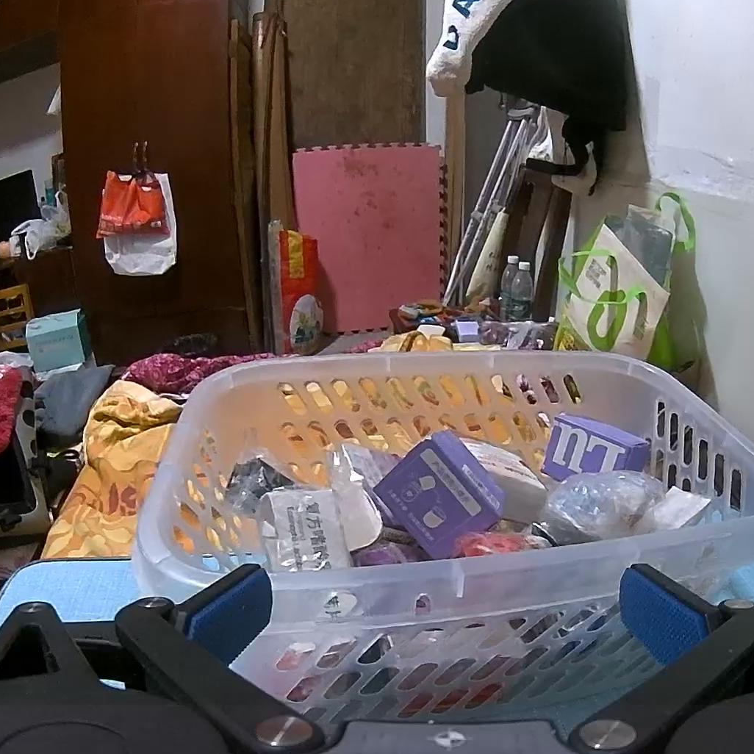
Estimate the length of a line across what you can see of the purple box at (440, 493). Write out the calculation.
Physical size: about 4.6 cm
Edges: (407, 454), (473, 532)
Size in the image = sqrt((473 - 407)^2 + (532 - 454)^2) = 102 px
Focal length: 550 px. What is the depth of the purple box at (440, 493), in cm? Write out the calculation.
Depth = focal length * physical size / size in the image = 550 * 4.6 / 102 = 24.8 cm
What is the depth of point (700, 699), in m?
0.066
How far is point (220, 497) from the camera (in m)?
0.263
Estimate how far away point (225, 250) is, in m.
2.058
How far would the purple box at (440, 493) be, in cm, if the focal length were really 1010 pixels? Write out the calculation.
Depth = focal length * physical size / size in the image = 1010 * 4.6 / 102 = 45.5 cm
